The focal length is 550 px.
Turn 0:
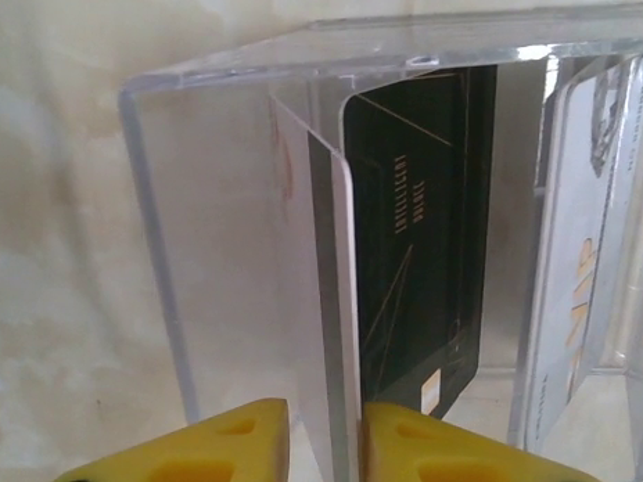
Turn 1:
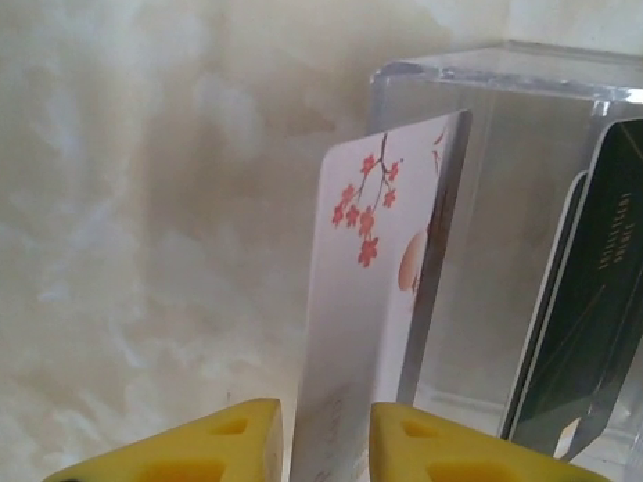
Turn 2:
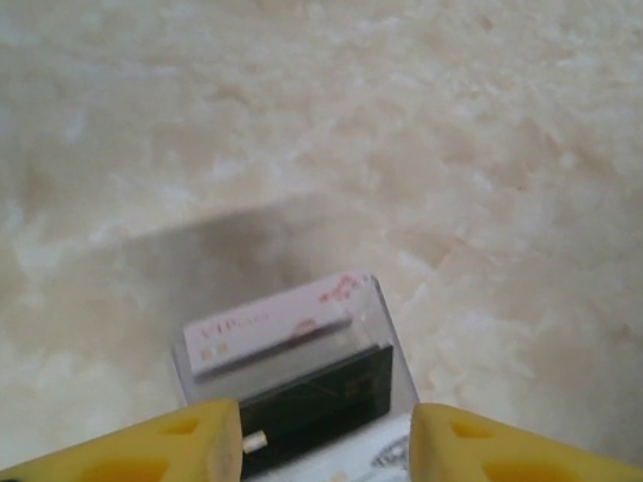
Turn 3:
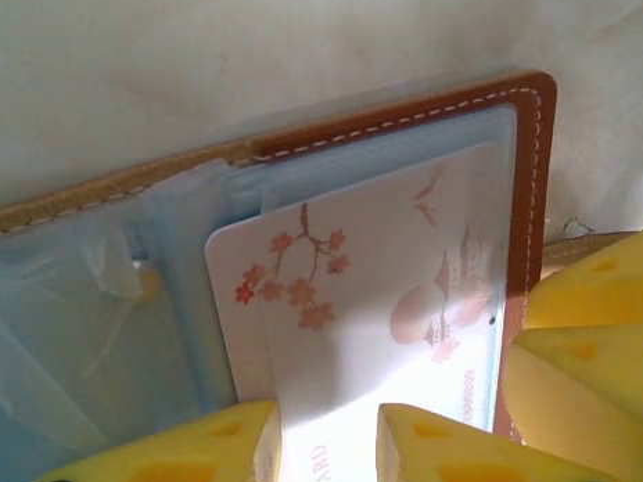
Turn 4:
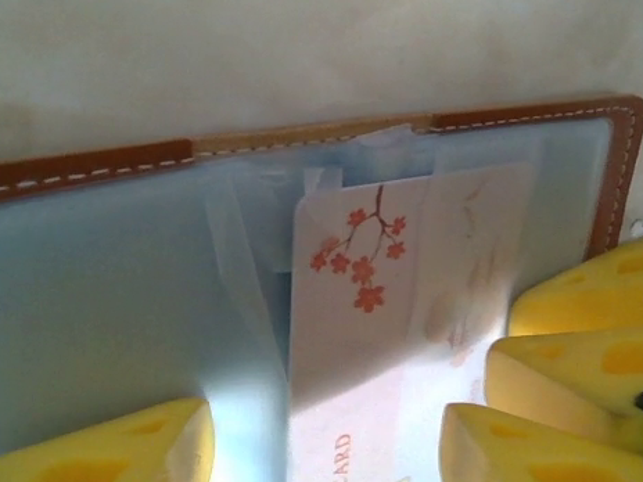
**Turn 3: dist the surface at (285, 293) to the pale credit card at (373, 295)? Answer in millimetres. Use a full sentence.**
distance from the surface at (285, 293) to the pale credit card at (373, 295) is roughly 17 millimeters

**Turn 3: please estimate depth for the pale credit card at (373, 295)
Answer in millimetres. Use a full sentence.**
The depth of the pale credit card at (373, 295) is 93 millimeters.

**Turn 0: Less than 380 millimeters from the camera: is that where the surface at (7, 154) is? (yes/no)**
Yes

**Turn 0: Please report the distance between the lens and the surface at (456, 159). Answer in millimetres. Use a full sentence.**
By my estimate, the surface at (456, 159) is 132 millimeters from the camera.

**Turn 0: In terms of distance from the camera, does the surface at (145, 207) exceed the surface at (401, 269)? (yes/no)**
Yes

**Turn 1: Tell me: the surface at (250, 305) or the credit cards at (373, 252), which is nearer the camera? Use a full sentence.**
From the camera's viewpoint, the closer of the surface at (250, 305) and the credit cards at (373, 252) is the credit cards at (373, 252).

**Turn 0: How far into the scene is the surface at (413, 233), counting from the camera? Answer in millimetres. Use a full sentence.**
The surface at (413, 233) sits 119 millimeters from the camera.

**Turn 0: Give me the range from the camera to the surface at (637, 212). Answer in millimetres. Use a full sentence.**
The distance from the camera to the surface at (637, 212) is 148 millimeters.

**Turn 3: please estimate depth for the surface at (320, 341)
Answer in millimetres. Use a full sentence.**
Along the camera's viewing axis, the surface at (320, 341) is 92 millimeters out.

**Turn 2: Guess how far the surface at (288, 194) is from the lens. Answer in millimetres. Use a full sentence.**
The surface at (288, 194) lies at roughly 344 millimeters from the camera.

